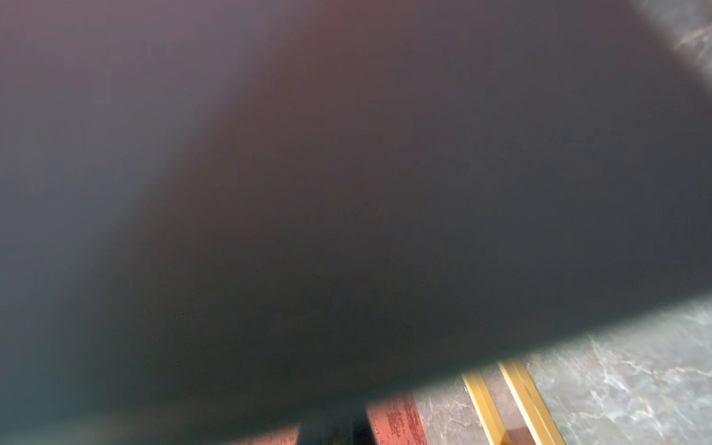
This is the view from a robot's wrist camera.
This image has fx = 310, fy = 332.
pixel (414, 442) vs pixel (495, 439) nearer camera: pixel (495, 439)
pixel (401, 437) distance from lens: 24.5 inches
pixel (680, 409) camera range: 7.0 inches
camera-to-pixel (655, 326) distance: 7.2 inches
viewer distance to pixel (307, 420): 2.9 inches
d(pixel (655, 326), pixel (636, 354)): 0.9 inches
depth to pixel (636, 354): 7.7 inches
